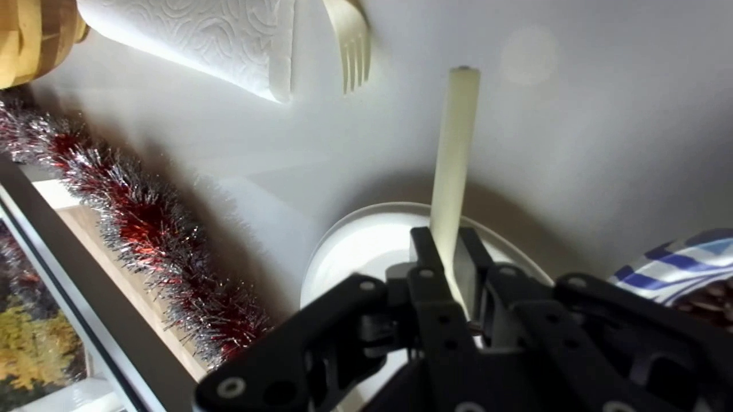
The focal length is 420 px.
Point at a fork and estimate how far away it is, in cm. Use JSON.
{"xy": [353, 43], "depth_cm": 25.1}
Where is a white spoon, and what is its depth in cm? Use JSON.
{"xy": [457, 138], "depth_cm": 14.9}
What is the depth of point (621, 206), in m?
0.19
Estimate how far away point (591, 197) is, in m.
0.20
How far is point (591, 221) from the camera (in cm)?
19.9
